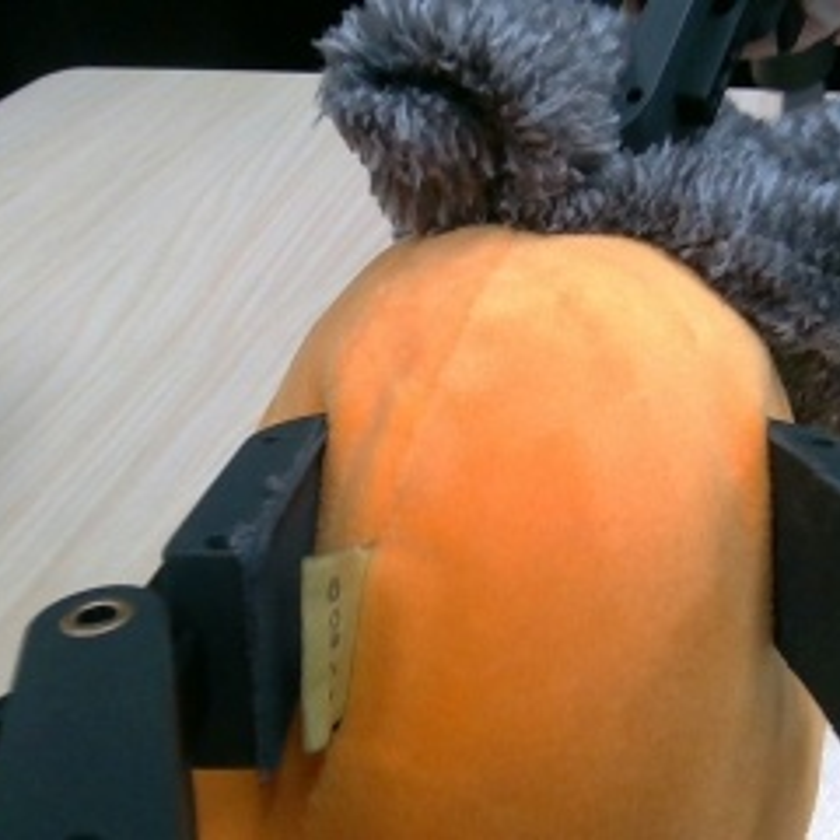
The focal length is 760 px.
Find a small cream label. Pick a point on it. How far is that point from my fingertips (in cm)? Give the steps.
Where the fingertips would meet: pixel (533, 470), depth ~ 11.4 cm
Small cream label: pixel (330, 645), depth ~ 7.2 cm
Ahead = object depth - fingertip depth = 7.2 - 11.4 = -4.2 cm
Right of the fingertips ~ -2.3 cm
Down from the fingertips ~ 1.4 cm
Straight-line distance = sqrt(ahead**2 + right**2 + down**2) = sqrt((-4.2)**2 + (-2.3)**2 + 1.4**2) = 5.0 cm
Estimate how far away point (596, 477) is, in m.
0.08
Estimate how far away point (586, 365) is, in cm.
8.3
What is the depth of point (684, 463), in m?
0.08
